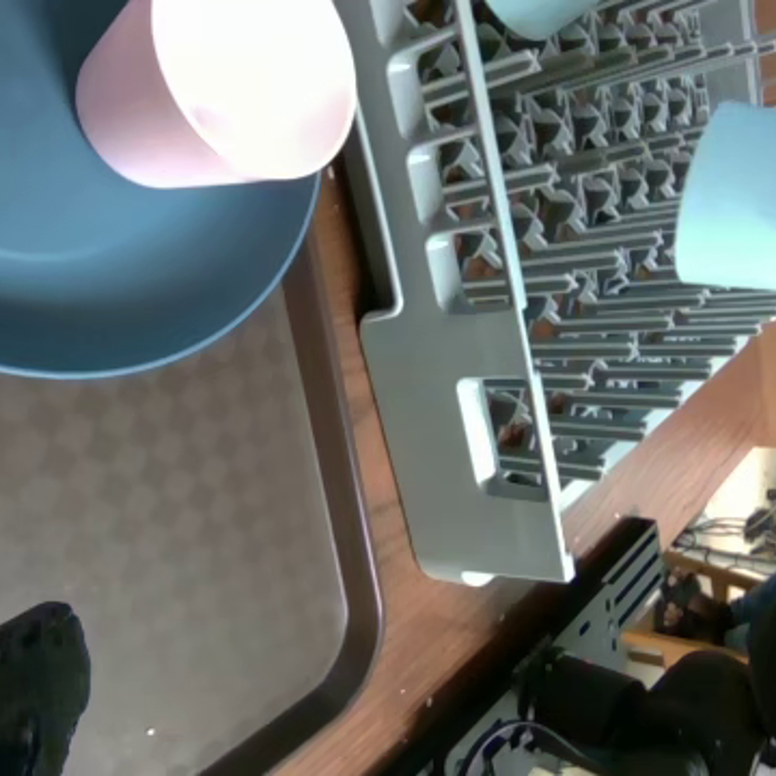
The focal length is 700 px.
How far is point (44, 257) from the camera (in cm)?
25.5
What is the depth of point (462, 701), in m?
0.44
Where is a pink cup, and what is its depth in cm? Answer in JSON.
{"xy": [218, 76], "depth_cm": 21.2}
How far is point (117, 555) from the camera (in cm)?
28.0
